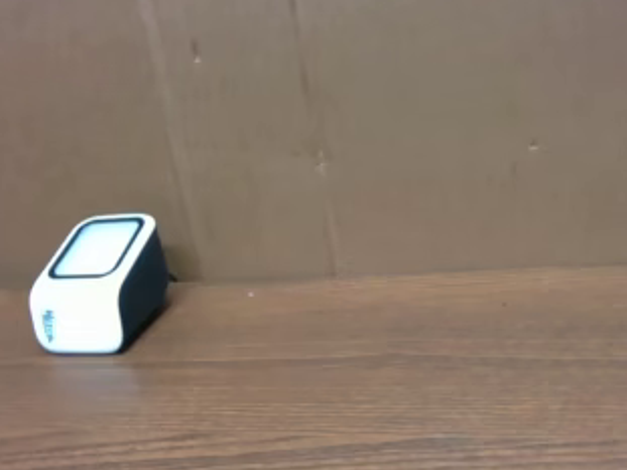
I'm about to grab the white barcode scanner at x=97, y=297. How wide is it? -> 11.5 cm
